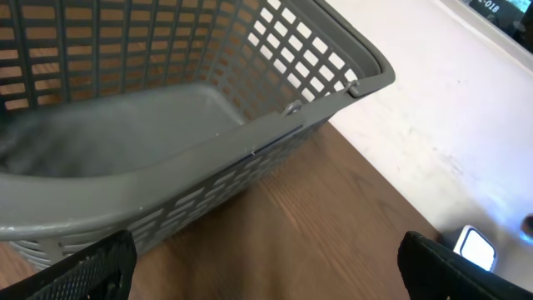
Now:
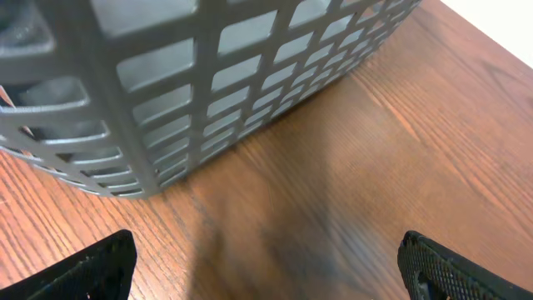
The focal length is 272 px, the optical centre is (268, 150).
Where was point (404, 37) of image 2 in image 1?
[300, 151]
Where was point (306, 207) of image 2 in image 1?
[213, 286]
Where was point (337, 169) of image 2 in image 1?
[239, 255]
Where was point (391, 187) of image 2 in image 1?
[276, 268]
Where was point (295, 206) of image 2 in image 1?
[205, 284]
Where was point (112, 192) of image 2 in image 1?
hidden
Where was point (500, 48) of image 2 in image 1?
[365, 161]
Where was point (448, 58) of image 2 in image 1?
[329, 168]
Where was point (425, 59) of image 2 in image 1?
[312, 169]
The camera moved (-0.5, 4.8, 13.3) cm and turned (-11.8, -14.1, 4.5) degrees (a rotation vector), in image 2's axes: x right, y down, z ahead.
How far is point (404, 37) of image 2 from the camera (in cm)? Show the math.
Match in image 1: (300, 151)
Lens distortion: small
Without the rotation = (300, 151) rotated by (11.8, 14.1, -4.5) degrees = (371, 87)
Disparity in y = 87 − 37 = 50 px
Pixels from centre = 87 − 150 = -63 px
Depth = (focal length × move down − pixels from centre × move ahead) ÷ disparity = (272 × 4.8 − (-63) × 13.3) ÷ 50 = (1305.6 − (-837.9)) ÷ 50 = 2143.5 ÷ 50 = 42.9 cm
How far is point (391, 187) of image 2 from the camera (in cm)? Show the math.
Match in image 1: (276, 268)
Lens distortion: small
Without the rotation = (276, 268) rotated by (11.8, 14.1, -4.5) degrees = (349, 206)
Disparity in x = 349 − 391 = -42 px
Pixels from centre = 349 − 268 = 81 px
Depth = (focal length × move right − pixels from centre × move ahead) ÷ disparity = (272 × (-0.5) − 81 × 13.3) ÷ (-42) = (-136 − 1077.3) ÷ (-42) = -1213.3 ÷ (-42) = 28.9 cm
